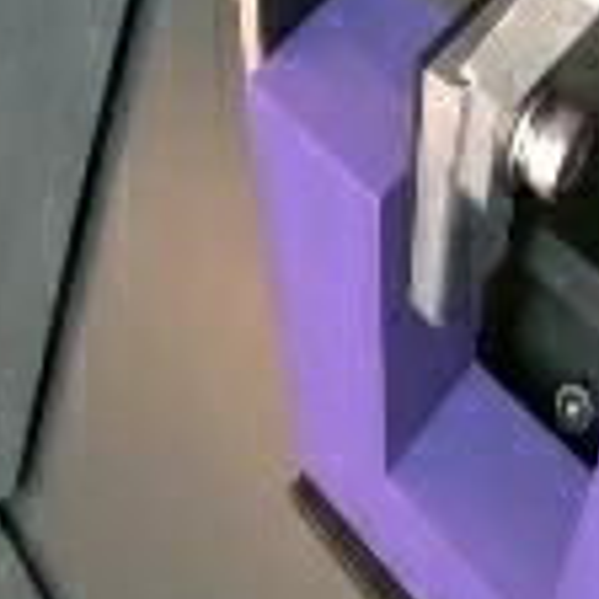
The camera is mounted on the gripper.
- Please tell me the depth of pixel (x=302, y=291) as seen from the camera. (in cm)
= 15.9
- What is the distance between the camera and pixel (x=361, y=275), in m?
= 0.137
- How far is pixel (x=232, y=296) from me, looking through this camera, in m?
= 0.283
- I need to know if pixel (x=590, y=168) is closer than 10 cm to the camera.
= nope
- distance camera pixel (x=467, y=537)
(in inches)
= 6.5
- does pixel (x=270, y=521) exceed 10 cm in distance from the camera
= yep
